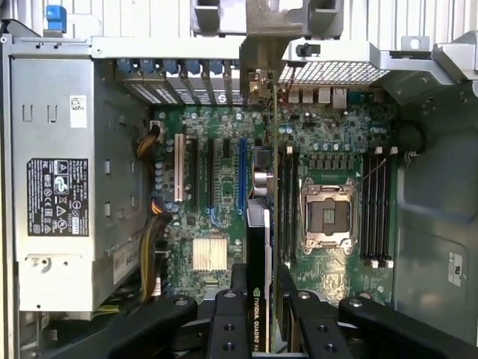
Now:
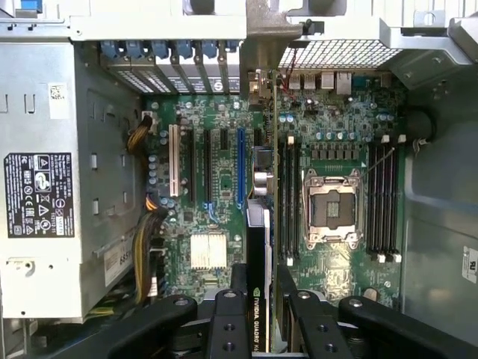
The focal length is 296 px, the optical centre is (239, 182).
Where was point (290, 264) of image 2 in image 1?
[288, 267]
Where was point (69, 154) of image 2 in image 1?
[86, 160]
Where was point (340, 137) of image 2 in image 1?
[336, 148]
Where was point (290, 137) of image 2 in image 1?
[289, 148]
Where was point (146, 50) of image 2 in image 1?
[157, 66]
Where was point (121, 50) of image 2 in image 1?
[135, 66]
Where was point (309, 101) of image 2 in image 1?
[307, 114]
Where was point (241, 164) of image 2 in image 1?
[242, 171]
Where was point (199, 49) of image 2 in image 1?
[206, 66]
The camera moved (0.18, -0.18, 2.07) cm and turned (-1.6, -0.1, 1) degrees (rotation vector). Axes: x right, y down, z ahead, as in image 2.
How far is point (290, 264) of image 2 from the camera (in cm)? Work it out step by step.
In image 1: (288, 267)
Lens distortion: small
With the camera's turn undone = (288, 267) rotated by (1.6, 0.1, -1) degrees = (290, 257)
Disparity in y = 257 − 264 = -7 px, too small to triangulate
Depth by eye ≈ 36.0 cm
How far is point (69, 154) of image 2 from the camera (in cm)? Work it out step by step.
In image 1: (86, 160)
Lens distortion: small
With the camera's turn undone = (86, 160) rotated by (1.6, 0.1, -1) degrees = (86, 154)
Disparity in x = 86 − 69 = 17 px
Pixels from centre = 86 − 239 = -153 px
Depth = (focal length × move right − pixels from centre × move ahead) / disparity = (296 × 0.18 − (-153) × 2.07) / 17 = (53.28 − (-316.71)) / 17 = 369.99 / 17 = 21.8 cm
